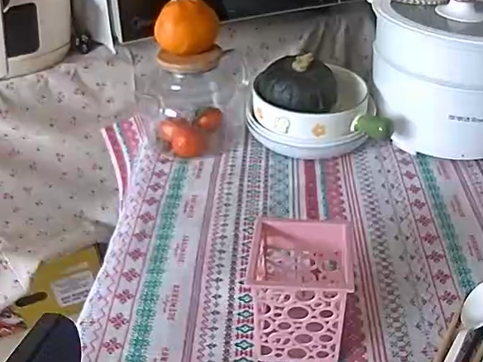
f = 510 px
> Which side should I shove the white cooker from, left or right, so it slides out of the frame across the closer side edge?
left
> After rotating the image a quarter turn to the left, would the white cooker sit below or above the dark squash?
above
